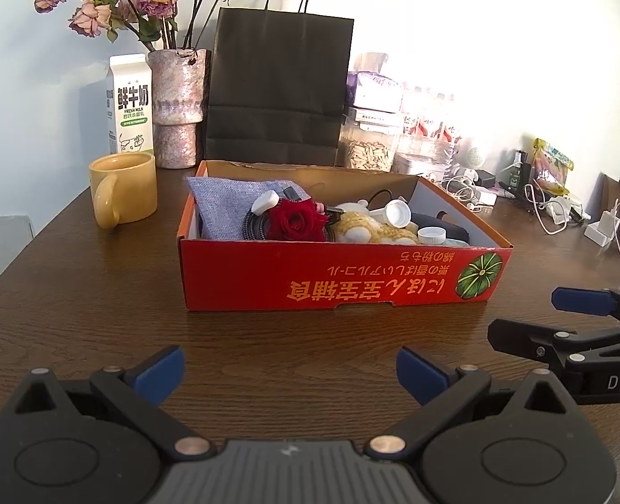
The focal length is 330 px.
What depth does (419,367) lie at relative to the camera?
0.113 meters

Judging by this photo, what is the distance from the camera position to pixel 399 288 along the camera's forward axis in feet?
0.979

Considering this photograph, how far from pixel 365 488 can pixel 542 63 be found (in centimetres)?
108.2

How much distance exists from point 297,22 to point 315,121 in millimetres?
200

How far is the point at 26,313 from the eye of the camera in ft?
0.735

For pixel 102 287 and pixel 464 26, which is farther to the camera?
pixel 464 26

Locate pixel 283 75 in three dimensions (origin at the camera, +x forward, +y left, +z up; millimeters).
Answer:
(553, 44, 325)

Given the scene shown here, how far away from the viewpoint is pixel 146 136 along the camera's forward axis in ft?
1.728

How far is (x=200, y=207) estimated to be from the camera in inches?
11.74

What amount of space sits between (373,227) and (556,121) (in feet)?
2.971

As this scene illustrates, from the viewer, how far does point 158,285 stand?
0.295m

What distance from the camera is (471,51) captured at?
2.134 feet

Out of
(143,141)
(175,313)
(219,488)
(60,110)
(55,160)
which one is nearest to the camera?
(219,488)

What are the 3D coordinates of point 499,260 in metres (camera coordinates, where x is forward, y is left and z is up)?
(0.309, -0.198, -0.007)

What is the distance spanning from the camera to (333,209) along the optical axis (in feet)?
1.153

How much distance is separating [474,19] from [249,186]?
741 mm

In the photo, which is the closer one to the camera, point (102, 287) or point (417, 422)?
point (417, 422)

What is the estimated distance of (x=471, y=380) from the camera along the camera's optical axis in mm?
85

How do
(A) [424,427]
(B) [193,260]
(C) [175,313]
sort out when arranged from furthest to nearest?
(C) [175,313] → (B) [193,260] → (A) [424,427]

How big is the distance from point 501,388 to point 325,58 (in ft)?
1.989

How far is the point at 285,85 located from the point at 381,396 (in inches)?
21.33

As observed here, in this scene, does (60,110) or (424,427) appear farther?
(60,110)

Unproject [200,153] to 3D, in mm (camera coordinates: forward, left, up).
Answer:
(630, 219, 203)
